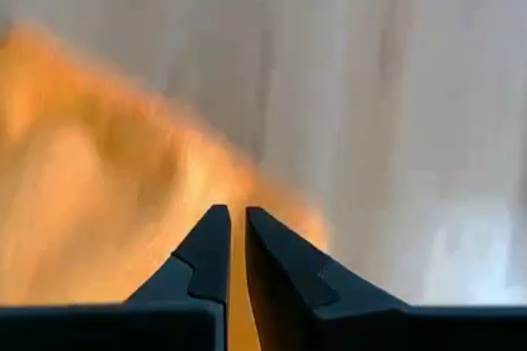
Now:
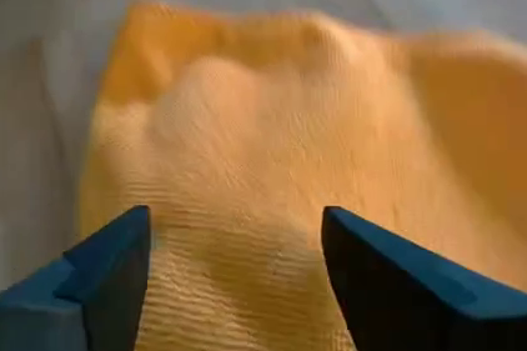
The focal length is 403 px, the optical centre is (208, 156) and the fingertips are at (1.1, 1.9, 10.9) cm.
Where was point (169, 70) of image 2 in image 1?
[23, 123]
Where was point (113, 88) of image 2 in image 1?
out of view
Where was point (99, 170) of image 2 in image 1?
out of view
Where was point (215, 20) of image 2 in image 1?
[95, 89]
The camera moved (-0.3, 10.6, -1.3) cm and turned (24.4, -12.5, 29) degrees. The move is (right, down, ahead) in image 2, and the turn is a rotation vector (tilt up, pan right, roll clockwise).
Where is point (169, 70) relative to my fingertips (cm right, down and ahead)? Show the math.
Match in image 1: (23, 123)
Lens distortion: small
Corrected for the turn = (23, 123) rotated by (-24.4, 12.5, -29) degrees = (157, 367)
Shift in y = 367 - 70 = 297 px
Pixels from centre = 367 - 156 = 211 px
Depth = (focal length · move down - pixels from centre · move ahead) / shift = (403 · 10.6 - 211 · (-1.3)) / 297 = (4271.8 - (-274.3)) / 297 = 4546.1 / 297 = 15.3 cm
Right of the camera = (x - centre x) · depth / focal length = (169 - 208) · 15.3 / 403 = -1.5 cm
Down from the camera = (y - centre y) · depth / focal length = (70 - 156) · 15.3 / 403 = -3.3 cm
From the fingertips = (right, down, depth) - fingertips = (-1.5, -3.3, 15.3) - (1.1, 1.9, 10.9) = (-2.6, -5.2, 4.4) cm
Would the fingertips close on that exact spot? no
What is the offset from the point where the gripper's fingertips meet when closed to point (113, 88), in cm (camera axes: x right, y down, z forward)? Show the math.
Match in image 1: out of view, so can't triangulate
Estimated depth ≈ 15.2 cm
Right of the camera = (x - centre x) · depth / focal length = (113 - 208) · 15.2 / 403 = -3.6 cm
Down from the camera = (y - centre y) · depth / focal length = (88 - 156) · 15.2 / 403 = -2.6 cm
From the fingertips = (right, down, depth) - fingertips = (-3.6, -2.6, 15.2) - (1.1, 1.9, 10.9) = (-4.7, -4.5, 4.3) cm
Would the fingertips close on that exact spot? no
